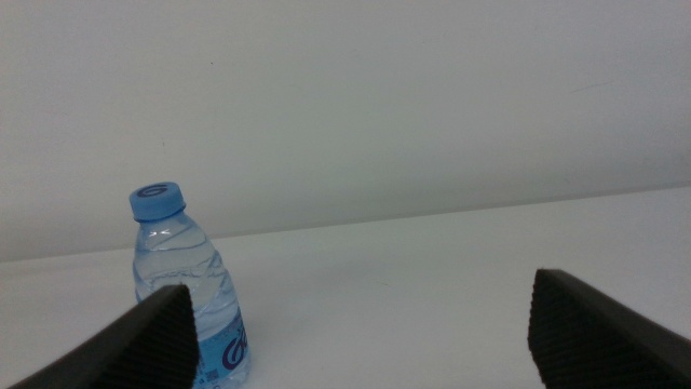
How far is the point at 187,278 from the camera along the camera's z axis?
0.326 meters

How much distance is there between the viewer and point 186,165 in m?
0.635

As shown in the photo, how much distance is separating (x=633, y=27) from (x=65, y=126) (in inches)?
27.77

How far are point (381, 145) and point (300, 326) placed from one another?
0.290m

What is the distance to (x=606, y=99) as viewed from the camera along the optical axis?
628 mm

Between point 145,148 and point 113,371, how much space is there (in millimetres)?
580

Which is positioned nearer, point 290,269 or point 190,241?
point 190,241

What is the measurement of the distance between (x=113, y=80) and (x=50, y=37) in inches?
3.19

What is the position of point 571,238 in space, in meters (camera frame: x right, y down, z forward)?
(0.253, 0.044, 0.529)

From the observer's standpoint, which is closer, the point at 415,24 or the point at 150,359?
the point at 150,359

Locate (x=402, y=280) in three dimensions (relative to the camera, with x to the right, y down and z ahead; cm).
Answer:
(6.4, 8.3, 48.5)

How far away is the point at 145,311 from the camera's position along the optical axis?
10.4 centimetres

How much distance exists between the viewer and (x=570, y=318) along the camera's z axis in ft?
0.328

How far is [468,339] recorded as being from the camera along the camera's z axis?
397 mm

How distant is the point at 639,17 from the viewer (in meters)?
0.587

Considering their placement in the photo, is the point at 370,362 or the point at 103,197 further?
the point at 103,197

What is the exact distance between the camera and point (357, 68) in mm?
596

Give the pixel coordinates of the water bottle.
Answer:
(201,268)
